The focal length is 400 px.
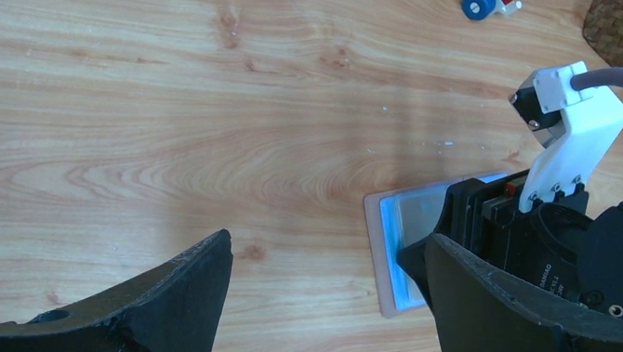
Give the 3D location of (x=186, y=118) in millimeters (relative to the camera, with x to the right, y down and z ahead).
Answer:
(-89, -41, 295)

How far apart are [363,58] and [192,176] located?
0.170 metres

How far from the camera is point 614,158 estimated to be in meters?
0.423

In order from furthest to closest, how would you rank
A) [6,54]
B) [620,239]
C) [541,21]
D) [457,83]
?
[541,21] > [457,83] > [6,54] > [620,239]

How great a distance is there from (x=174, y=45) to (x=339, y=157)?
0.148 meters

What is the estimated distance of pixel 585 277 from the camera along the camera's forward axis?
14.9 centimetres

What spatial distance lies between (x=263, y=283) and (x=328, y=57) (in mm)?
187

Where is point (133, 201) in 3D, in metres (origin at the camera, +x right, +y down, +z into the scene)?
(-0.121, 0.017, 0.279)

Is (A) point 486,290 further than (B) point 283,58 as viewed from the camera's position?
No

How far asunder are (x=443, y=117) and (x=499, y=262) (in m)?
0.173

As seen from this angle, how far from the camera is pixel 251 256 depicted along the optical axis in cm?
29.9

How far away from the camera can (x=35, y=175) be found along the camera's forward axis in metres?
0.264

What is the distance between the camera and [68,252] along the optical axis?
26.5 centimetres

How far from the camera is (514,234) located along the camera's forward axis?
8.36 inches

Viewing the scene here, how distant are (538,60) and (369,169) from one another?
0.224 m

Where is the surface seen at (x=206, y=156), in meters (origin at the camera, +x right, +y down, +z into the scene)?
(-0.075, -0.014, 0.296)

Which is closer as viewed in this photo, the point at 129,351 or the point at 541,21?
the point at 129,351

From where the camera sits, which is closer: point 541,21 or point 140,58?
point 140,58

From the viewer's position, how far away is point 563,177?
0.702 ft

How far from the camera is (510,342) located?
7.8cm

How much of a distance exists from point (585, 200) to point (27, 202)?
0.349 m

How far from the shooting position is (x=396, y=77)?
1.146 feet

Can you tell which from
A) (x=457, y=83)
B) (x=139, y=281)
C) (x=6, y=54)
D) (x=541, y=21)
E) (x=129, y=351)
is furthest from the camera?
(x=541, y=21)
